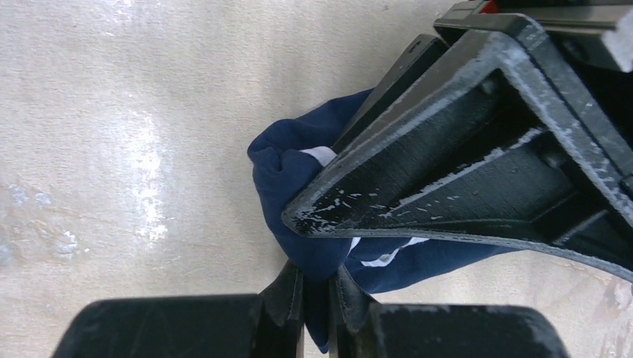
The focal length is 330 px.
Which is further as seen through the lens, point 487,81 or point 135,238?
point 135,238

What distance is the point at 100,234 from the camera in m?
0.136

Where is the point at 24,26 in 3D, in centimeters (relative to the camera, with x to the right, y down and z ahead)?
(-10.6, -5.6, 11.4)

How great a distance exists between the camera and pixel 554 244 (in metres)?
0.094

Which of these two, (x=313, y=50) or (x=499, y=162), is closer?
(x=499, y=162)

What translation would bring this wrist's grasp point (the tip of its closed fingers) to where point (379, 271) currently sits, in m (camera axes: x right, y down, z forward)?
(0.030, 0.007, 0.011)

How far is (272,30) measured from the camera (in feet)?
0.423

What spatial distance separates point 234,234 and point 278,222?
0.042 meters

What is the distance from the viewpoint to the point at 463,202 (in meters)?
0.097

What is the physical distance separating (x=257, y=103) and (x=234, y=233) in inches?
2.31

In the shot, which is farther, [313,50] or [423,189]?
[313,50]

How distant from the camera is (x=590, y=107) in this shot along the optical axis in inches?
2.60

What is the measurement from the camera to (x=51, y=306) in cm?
14.0

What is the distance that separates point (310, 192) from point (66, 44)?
106 mm

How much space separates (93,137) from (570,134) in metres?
0.155

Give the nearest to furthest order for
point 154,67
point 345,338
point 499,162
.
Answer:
point 345,338 < point 499,162 < point 154,67

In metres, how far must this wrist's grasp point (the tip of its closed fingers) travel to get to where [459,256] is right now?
0.071

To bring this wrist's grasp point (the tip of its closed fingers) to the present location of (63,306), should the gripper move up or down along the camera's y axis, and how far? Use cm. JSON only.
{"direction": "down", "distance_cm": 1.8}

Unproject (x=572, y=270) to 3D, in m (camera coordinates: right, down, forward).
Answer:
(0.150, 0.053, 0.192)

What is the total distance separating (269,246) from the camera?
152 mm

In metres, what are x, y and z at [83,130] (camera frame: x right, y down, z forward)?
(-0.093, -0.021, 0.125)

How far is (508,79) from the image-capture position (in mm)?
67

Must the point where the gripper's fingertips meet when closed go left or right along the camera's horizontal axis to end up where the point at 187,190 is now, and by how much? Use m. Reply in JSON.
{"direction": "left", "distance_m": 0.055}

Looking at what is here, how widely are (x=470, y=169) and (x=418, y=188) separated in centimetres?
1.5

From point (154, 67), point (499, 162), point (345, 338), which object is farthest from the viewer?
point (154, 67)

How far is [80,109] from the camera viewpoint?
0.123 m

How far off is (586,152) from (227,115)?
0.118m
